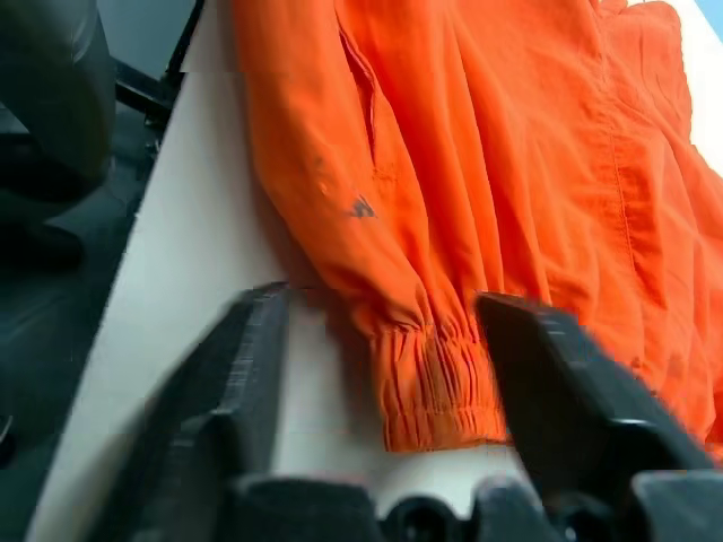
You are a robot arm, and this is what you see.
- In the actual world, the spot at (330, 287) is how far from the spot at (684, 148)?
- 9.5 inches
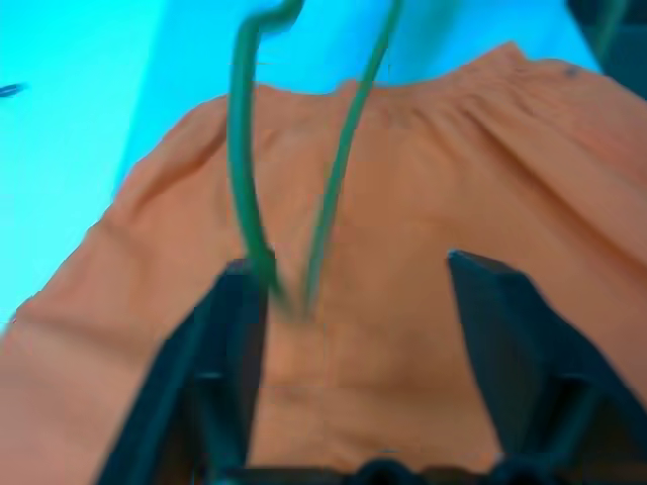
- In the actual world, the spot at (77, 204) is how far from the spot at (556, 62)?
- 14.9 inches
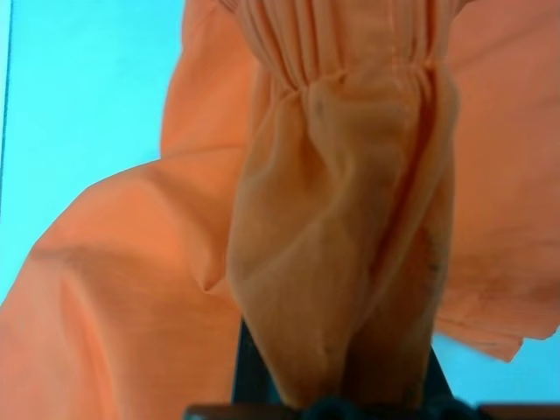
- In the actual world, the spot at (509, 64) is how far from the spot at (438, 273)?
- 4.0 inches
